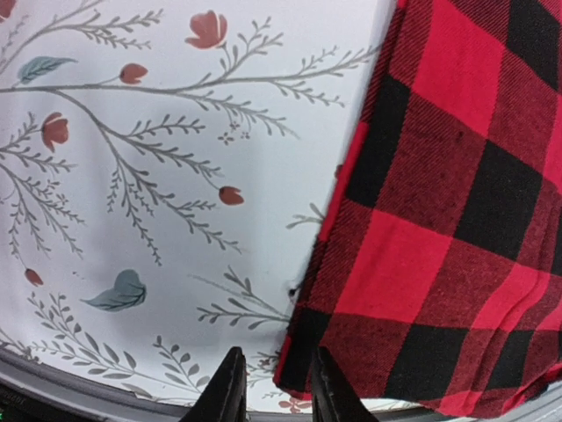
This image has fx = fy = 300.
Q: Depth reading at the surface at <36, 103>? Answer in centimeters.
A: around 7.1 centimetres
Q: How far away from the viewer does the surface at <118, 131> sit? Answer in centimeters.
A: around 7.8 centimetres
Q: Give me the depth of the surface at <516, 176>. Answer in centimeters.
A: around 9.7 centimetres
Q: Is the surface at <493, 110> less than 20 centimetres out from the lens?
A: yep
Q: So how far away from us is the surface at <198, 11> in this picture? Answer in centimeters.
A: around 7.2 centimetres
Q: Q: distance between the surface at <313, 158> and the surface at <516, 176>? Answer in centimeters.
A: around 8.9 centimetres
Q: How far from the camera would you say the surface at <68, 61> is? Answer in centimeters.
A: around 7.0 centimetres
